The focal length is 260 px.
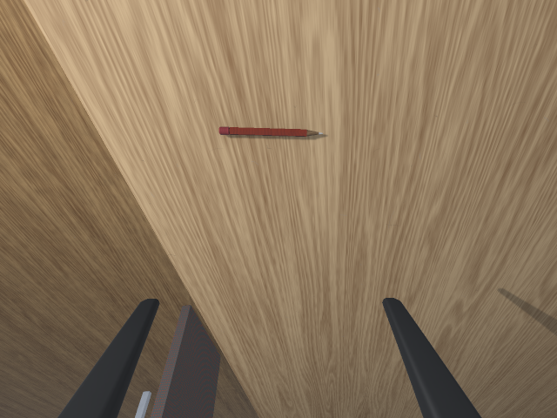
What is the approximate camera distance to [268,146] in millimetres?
294

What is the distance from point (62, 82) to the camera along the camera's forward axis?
970mm

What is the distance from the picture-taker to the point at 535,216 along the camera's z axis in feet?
1.23

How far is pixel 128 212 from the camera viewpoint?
1.33 meters

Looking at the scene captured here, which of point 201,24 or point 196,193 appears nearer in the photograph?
point 201,24

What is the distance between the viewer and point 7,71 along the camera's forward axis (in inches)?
37.10

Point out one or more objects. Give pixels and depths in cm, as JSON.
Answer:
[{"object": "pencil", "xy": [266, 131], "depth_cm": 27.6}]

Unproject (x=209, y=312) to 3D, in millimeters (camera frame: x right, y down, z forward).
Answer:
(-127, 189, 477)

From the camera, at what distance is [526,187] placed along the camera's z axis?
1.125 ft

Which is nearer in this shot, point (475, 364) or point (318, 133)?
point (318, 133)

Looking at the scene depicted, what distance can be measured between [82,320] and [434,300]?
228.4 centimetres

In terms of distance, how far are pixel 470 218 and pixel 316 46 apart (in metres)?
0.32

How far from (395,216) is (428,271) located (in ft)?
0.49

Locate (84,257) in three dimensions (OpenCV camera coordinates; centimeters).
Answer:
(-111.9, 27.9, 150.2)

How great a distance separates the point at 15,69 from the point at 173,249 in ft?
3.69

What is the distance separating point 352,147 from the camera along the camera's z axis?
0.30 metres

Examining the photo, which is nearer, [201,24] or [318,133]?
[201,24]

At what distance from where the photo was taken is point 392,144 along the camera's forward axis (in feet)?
0.98
